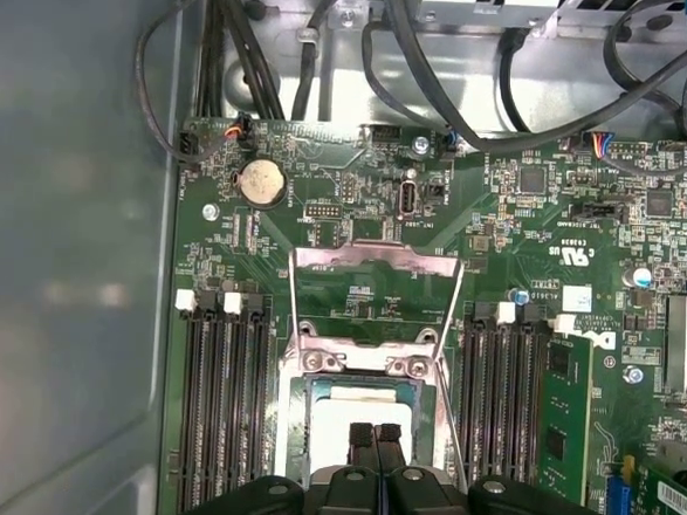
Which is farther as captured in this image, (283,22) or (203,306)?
(283,22)

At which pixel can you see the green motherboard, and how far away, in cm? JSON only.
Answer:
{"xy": [538, 235], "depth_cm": 20.9}

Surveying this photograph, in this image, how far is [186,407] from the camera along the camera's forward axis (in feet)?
0.68

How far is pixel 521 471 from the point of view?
0.20 metres

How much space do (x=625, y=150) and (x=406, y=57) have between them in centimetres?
12.2

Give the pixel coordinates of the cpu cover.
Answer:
(375, 256)

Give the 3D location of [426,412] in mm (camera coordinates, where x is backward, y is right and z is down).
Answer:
(-205, 37, 69)

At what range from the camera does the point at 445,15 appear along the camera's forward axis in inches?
5.52

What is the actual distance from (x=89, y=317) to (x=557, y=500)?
0.476 ft

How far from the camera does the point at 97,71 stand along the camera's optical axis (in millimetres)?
148

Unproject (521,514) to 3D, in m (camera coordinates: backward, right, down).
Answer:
(-0.096, 0.038, 0.054)

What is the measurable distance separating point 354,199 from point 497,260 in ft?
0.23

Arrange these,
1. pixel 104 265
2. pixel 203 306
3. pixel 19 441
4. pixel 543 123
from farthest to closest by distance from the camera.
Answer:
1. pixel 543 123
2. pixel 203 306
3. pixel 104 265
4. pixel 19 441

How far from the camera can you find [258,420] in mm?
208

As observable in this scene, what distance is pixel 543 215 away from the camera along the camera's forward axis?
8.26 inches

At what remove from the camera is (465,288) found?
0.684 feet

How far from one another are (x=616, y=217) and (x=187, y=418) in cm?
21.4

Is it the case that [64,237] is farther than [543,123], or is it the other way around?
[543,123]

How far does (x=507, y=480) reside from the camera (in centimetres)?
10.8
